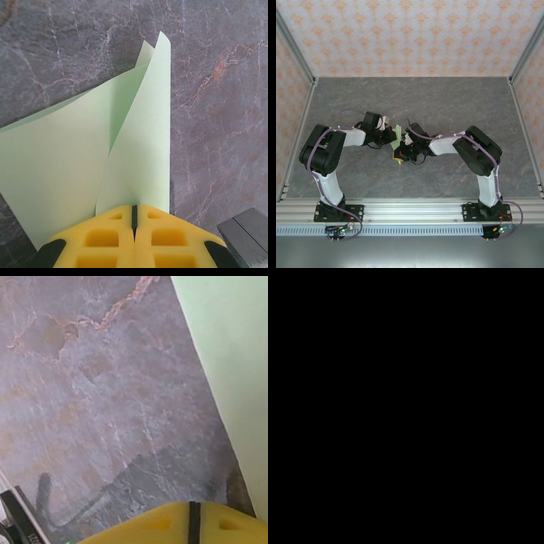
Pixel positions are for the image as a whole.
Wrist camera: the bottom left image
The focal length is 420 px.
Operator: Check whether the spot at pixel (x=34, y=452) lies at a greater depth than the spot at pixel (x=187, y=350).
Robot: yes
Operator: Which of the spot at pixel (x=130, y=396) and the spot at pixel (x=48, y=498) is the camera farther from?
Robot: the spot at pixel (x=48, y=498)
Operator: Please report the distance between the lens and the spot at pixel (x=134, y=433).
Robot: about 11.9 cm
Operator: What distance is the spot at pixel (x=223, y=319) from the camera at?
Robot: about 6.7 cm
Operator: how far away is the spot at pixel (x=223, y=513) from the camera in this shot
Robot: about 8.4 cm
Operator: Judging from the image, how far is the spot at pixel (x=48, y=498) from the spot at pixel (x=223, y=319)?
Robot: about 23.2 cm
